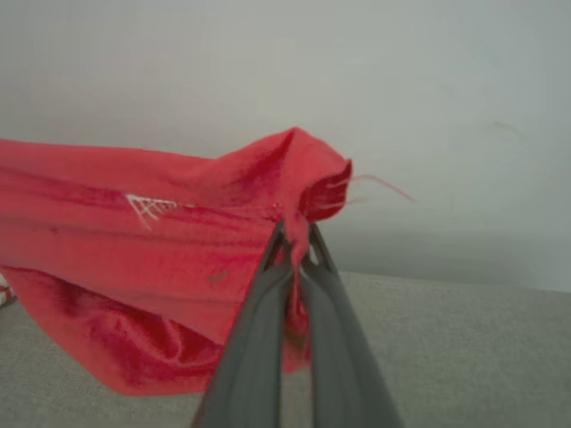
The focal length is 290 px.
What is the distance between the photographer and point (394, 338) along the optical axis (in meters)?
0.19

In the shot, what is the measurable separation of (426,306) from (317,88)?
0.19 m

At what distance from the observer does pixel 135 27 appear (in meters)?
0.22

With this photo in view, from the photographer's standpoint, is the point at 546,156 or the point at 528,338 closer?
the point at 528,338

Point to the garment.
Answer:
(93,238)

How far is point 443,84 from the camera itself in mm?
219

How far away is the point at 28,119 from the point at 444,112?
0.40 metres

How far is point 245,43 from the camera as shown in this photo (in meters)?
0.22

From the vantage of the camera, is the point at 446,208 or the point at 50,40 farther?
the point at 446,208

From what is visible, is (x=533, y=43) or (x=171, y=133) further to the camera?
(x=171, y=133)

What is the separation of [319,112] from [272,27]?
7.4cm

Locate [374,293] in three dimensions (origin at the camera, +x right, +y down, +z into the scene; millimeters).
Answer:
(67, 59, 217)

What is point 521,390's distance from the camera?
165mm

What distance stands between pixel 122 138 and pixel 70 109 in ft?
0.17

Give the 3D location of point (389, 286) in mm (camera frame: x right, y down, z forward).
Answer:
(80, 55, 222)

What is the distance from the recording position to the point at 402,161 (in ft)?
0.91

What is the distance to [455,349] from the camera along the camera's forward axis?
184mm

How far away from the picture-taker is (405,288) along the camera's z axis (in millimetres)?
221
